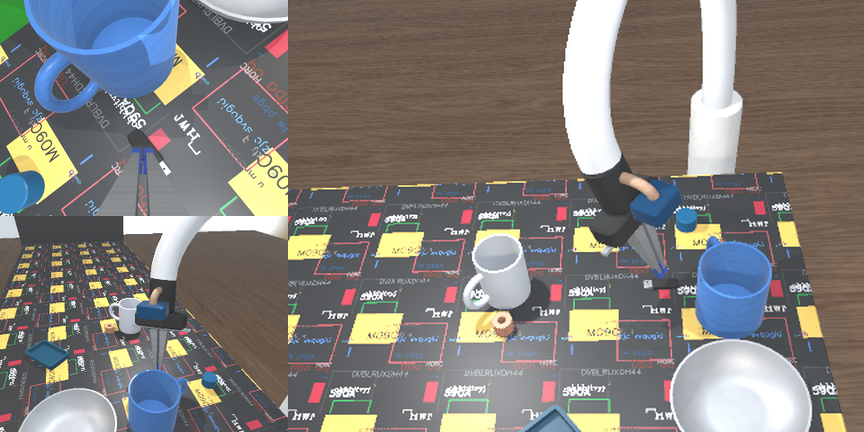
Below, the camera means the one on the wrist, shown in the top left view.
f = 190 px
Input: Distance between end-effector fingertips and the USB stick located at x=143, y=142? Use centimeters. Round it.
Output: 2
